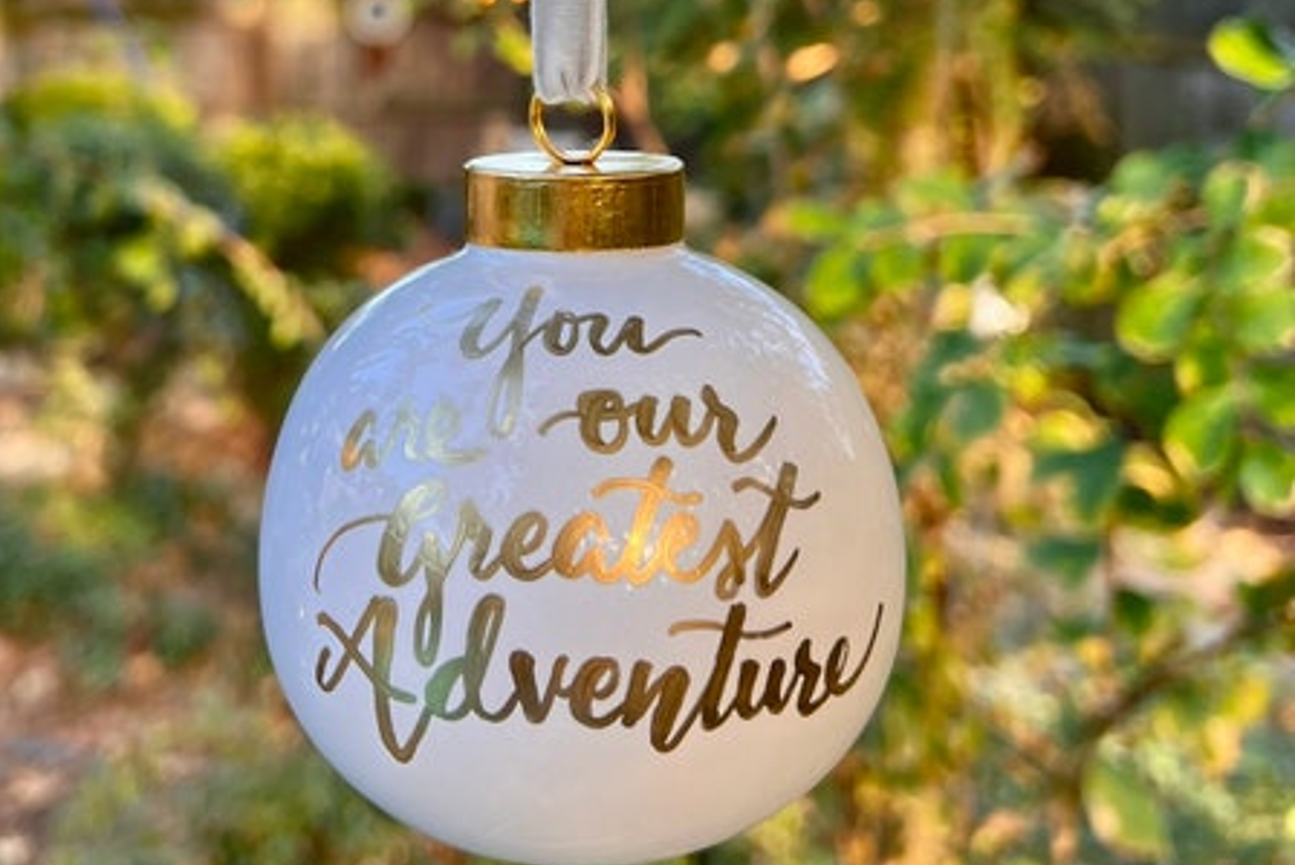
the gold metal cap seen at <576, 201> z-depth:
33.1 centimeters.
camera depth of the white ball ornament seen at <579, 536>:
31.4 centimeters.
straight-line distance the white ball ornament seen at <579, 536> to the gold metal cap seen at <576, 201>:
4.3 centimeters.
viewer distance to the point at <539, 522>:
31.5 centimeters.
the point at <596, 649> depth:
31.5 centimeters.
